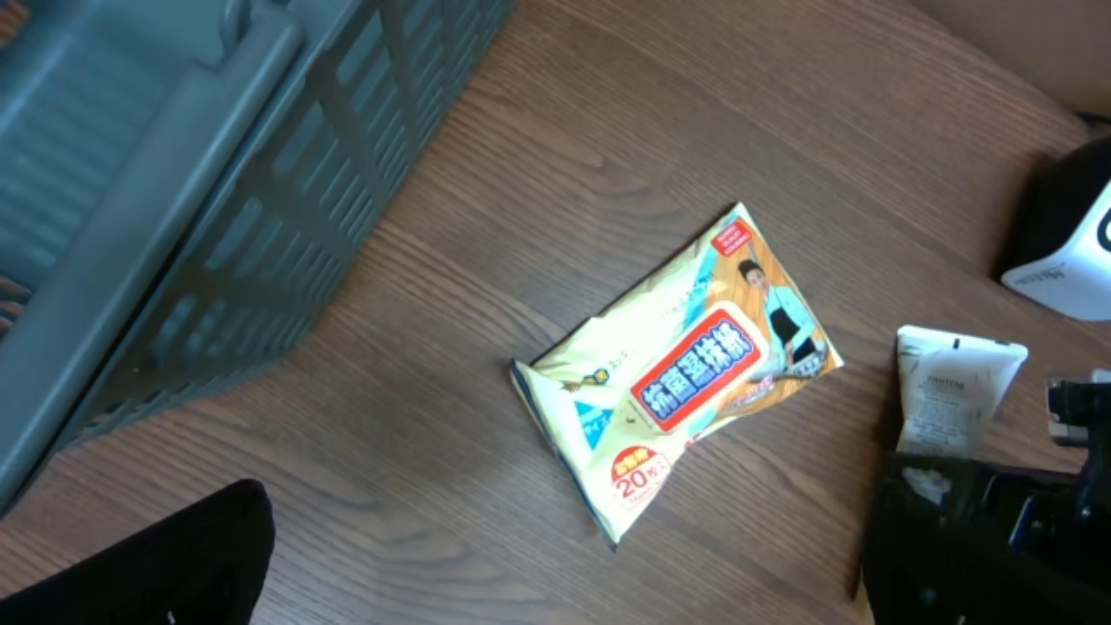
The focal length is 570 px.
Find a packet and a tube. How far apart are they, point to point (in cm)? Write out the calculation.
Packet: pixel (703, 348), depth ≈ 36.8 cm
Tube: pixel (959, 367), depth ≈ 37.4 cm
Difference in the image plane ≈ 17.4 cm
Depth difference = 37.4 - 36.8 = 0.6 cm
Total distance = √(difference in the image plane² + depth difference²) = √(17.4² + 0.6²) = 17.4 cm
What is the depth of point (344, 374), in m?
0.376
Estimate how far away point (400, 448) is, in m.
0.376
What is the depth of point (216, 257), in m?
0.163
